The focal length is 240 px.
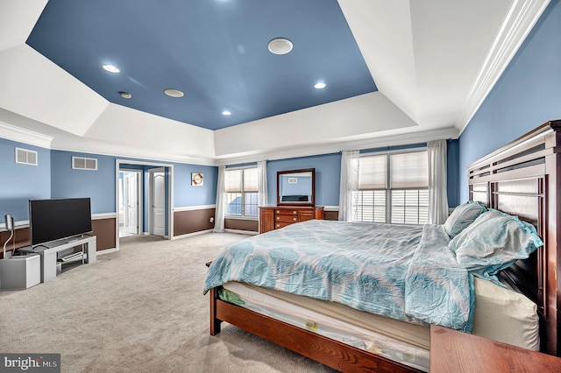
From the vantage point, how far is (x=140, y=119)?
16.1ft

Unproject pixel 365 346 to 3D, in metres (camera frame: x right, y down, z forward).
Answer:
(0.56, 1.05, 1.55)

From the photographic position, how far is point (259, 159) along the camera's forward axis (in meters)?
6.80

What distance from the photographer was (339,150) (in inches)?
215

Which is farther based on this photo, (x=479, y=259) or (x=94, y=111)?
(x=94, y=111)

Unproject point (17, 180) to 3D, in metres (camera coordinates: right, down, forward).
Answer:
(-4.21, -0.09, 3.79)

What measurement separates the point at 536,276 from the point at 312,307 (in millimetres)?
1267

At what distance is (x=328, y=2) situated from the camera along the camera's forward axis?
77.4 inches

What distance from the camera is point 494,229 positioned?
4.53ft

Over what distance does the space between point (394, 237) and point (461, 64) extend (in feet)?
5.59

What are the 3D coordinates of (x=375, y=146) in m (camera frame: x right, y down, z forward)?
(2.01, -0.84, 4.99)

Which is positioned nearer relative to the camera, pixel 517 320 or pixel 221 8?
pixel 517 320

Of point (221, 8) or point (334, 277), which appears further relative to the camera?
point (221, 8)

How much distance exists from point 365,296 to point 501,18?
76.6 inches

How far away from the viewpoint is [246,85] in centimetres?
358

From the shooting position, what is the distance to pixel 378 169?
5086mm

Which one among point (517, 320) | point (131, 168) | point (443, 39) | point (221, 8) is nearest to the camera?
point (517, 320)

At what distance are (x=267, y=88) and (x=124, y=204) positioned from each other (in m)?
7.27

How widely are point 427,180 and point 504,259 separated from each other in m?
3.77

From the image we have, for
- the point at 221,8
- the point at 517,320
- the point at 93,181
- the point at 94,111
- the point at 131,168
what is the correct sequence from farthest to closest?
the point at 131,168 > the point at 93,181 > the point at 94,111 > the point at 221,8 > the point at 517,320

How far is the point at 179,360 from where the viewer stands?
1877 millimetres

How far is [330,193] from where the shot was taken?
5723mm

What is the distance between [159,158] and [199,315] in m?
4.99
